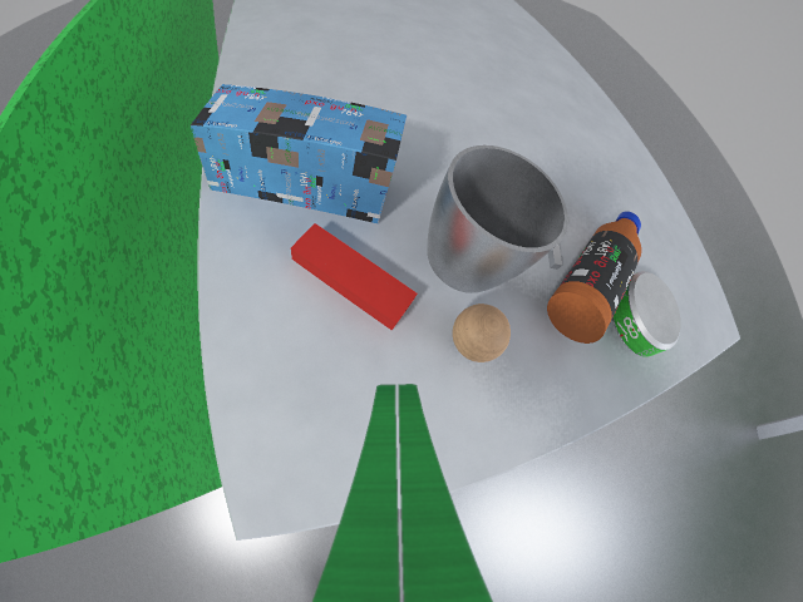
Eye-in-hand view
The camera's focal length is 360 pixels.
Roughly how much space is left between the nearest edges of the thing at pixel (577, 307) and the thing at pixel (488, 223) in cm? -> 4cm
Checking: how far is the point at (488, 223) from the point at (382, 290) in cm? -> 12cm
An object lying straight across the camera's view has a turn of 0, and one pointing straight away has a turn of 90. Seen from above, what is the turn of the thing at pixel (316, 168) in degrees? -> 8°
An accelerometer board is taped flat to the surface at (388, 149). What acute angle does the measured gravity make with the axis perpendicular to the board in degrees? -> 1°
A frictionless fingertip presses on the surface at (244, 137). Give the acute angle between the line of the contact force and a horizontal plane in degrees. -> 1°
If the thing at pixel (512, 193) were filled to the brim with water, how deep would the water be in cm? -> 8cm
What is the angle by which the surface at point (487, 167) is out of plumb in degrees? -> 2°
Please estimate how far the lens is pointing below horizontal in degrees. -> 64°
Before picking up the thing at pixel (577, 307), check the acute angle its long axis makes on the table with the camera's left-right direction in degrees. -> 47°
